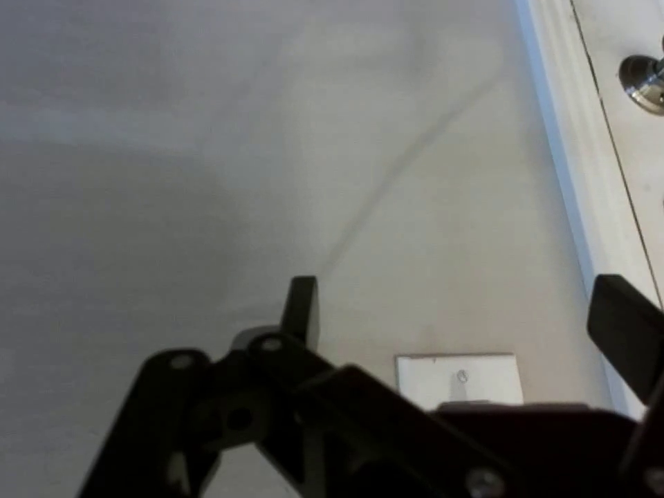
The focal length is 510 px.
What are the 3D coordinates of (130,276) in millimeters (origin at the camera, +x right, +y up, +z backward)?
(-113, -15, -294)

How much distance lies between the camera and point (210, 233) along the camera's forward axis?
31.3 cm

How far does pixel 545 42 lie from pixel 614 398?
1.022 feet

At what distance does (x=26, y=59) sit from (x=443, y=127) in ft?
0.928

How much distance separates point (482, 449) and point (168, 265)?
10.02 inches

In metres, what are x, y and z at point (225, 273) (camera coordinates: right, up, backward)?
(-0.063, -0.015, -0.305)

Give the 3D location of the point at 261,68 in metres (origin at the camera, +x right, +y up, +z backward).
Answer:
(-0.050, 0.130, -0.368)

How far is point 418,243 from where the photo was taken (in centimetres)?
34.2

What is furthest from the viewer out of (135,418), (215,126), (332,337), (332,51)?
(332,51)

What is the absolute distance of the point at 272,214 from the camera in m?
0.326

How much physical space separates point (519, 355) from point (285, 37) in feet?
0.932

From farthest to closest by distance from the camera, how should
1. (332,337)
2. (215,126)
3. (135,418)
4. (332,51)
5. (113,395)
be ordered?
(332,51), (215,126), (332,337), (113,395), (135,418)

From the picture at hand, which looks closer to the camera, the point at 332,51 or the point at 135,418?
the point at 135,418

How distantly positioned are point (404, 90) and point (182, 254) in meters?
0.211

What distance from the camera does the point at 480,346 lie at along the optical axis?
321mm

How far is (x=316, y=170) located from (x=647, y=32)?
41.5 cm

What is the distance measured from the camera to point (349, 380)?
9.6cm

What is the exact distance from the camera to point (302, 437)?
3.93 inches

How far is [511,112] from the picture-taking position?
415 millimetres

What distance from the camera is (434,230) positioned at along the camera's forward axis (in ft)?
1.144

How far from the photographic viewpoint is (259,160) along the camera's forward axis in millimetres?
339

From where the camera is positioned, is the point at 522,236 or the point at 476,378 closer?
the point at 476,378

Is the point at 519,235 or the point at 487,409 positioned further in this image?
the point at 519,235
